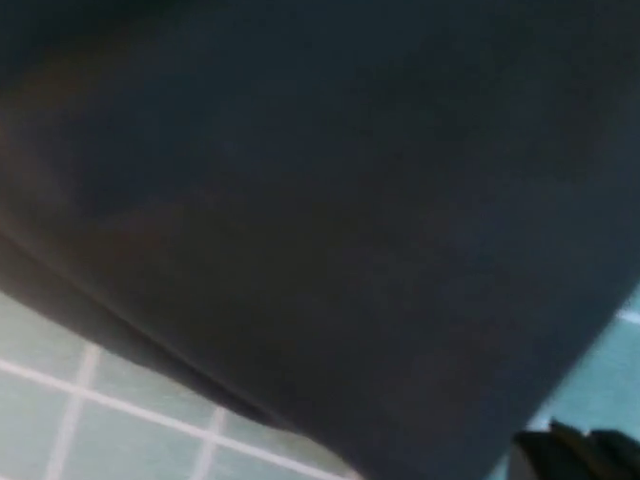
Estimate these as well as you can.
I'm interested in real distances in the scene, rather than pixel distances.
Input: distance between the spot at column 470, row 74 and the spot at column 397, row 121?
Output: about 2.5 cm
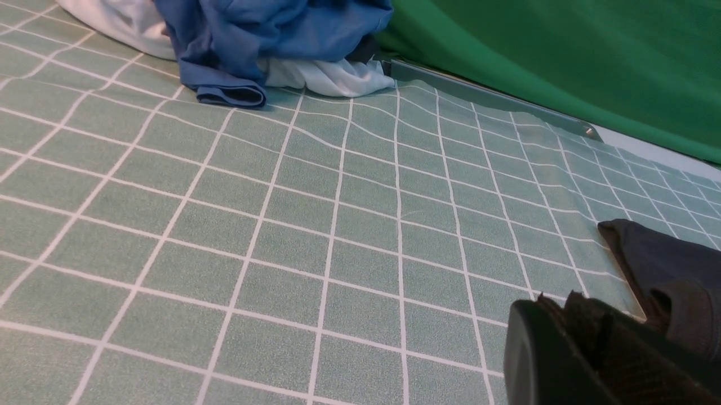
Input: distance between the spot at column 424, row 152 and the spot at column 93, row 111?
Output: about 27.6 cm
